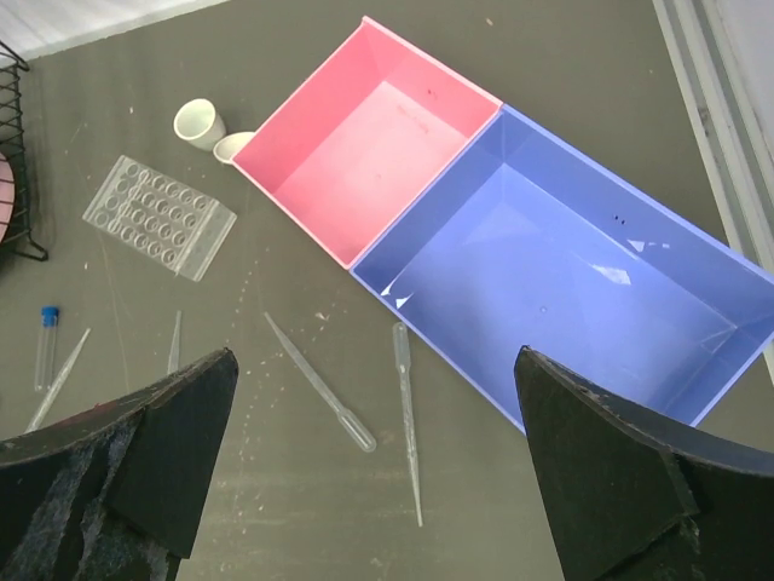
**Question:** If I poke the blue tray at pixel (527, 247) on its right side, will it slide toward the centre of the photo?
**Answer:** Yes.

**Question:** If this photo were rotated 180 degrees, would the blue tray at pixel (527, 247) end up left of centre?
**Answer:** Yes.

